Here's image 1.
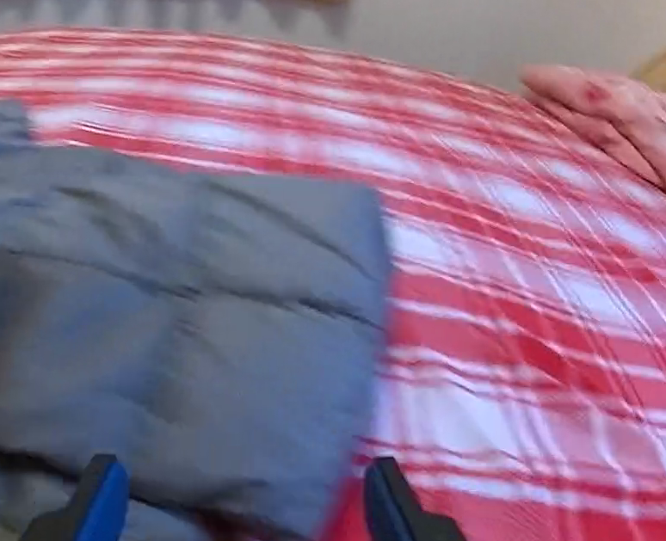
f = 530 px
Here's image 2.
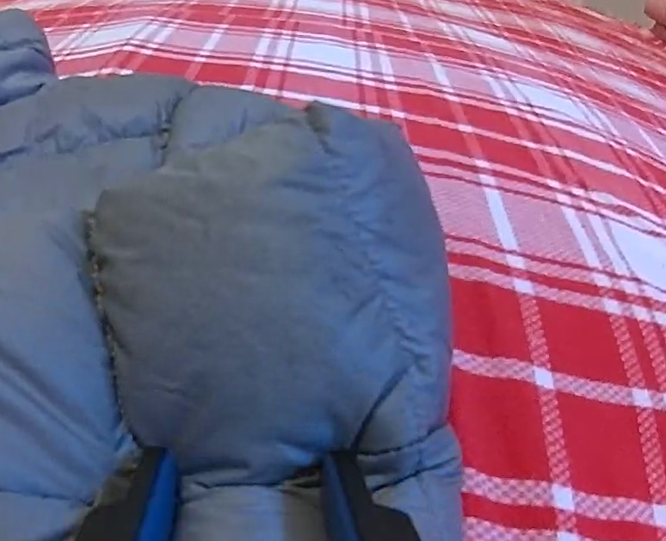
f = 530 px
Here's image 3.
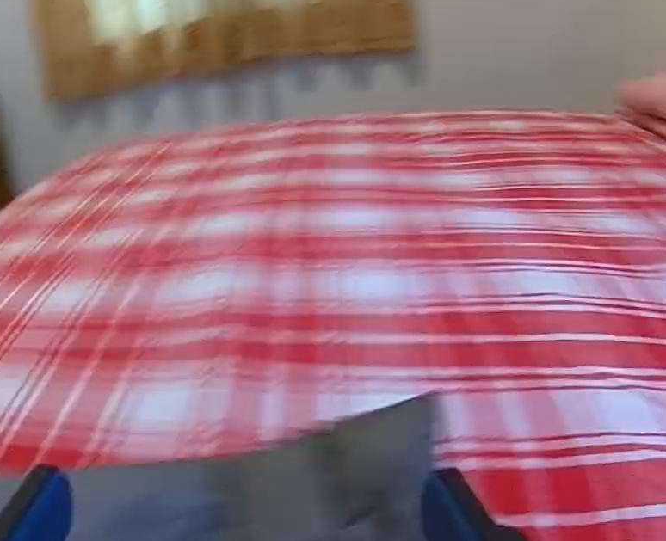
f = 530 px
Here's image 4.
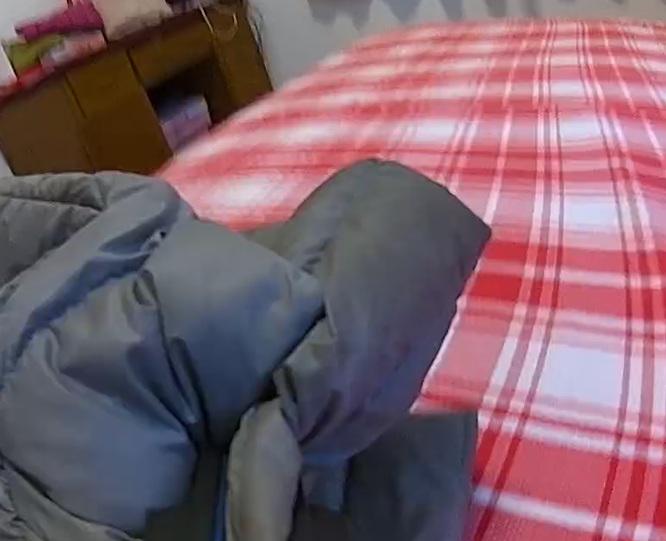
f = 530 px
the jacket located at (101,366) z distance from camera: 10.5 centimeters
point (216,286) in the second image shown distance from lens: 10.4 centimeters
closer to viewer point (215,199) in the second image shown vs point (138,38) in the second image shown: Point (215,199) in the second image shown
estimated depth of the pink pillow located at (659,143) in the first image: 82.4 centimeters
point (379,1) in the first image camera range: 187.9 centimeters
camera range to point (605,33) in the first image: 189.4 centimeters
